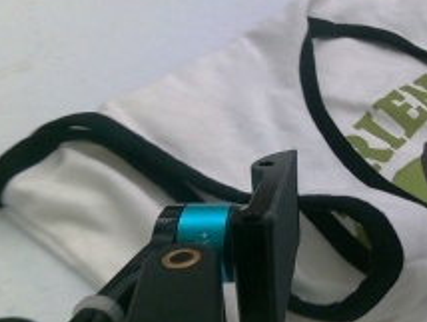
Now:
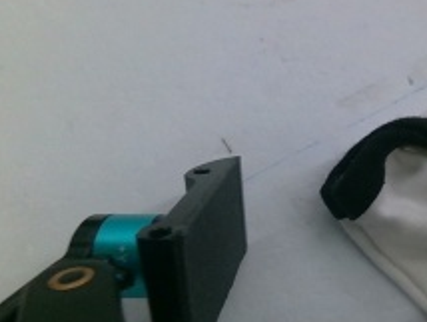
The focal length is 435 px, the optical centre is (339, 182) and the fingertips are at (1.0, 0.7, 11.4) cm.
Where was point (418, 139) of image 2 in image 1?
[76, 133]
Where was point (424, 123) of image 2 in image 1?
[81, 118]
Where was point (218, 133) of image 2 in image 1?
out of view
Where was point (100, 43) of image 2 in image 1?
out of view
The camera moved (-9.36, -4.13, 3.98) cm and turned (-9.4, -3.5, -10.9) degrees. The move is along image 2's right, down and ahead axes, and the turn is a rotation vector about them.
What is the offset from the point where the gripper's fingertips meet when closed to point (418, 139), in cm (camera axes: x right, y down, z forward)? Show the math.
In image 1: (76, 133)
Lens distortion: small
Corrected for the turn = (76, 133) rotated by (9.4, 3.5, 10.9) degrees = (122, 15)
Shift in x = 122 - 418 = -296 px
Pixels from centre = 122 - 339 = -217 px
Depth = (focal length × move right - pixels from centre × move ahead) / shift = (435 × (-9.36) - (-217) × 3.98) / (-296) = (-4071.6 - (-863.66)) / (-296) = -3207.94 / (-296) = 10.8 cm
Right of the camera = (x - centre x) × depth / focal length = (418 - 339) × 10.8 / 435 = 2.0 cm
Down from the camera = (y - centre y) × depth / focal length = (139 - 182) × 10.8 / 435 = -1.1 cm
From the fingertips = (right, down, depth) - fingertips = (2.0, -1.1, 10.8) - (1.0, 0.7, 11.4) = (1.0, -1.8, -0.6) cm
Is that point where the fingertips would close? no
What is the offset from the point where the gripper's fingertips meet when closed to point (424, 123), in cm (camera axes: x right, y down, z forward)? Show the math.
In image 1: (81, 118)
Lens distortion: small
Corrected for the turn = (81, 118) rotated by (9.4, 3.5, 10.9) degrees = (128, 0)
Shift in x = 128 - 424 = -296 px
Pixels from centre = 128 - 339 = -211 px
Depth = (focal length × move right - pixels from centre × move ahead) / shift = (435 × (-9.36) - (-211) × 3.98) / (-296) = (-4071.6 - (-839.78)) / (-296) = -3231.82 / (-296) = 10.9 cm
Right of the camera = (x - centre x) × depth / focal length = (424 - 339) × 10.9 / 435 = 2.1 cm
Down from the camera = (y - centre y) × depth / focal length = (123 - 182) × 10.9 / 435 = -1.5 cm
From the fingertips = (right, down, depth) - fingertips = (2.1, -1.5, 10.9) - (1.0, 0.7, 11.4) = (1.1, -2.2, -0.5) cm
Is that point where the fingertips would close? no
